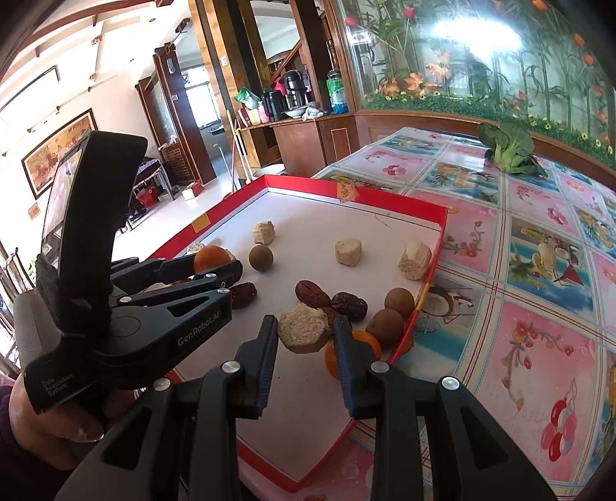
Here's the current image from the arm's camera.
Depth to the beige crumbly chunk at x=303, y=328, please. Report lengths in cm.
11.4 cm.

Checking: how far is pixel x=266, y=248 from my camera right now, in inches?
8.2 in.

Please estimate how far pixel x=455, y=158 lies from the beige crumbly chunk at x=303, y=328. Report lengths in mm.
460 mm.

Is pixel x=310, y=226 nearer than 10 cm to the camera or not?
No.

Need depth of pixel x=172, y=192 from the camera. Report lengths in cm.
322.5 cm.

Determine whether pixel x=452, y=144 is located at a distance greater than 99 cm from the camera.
No.

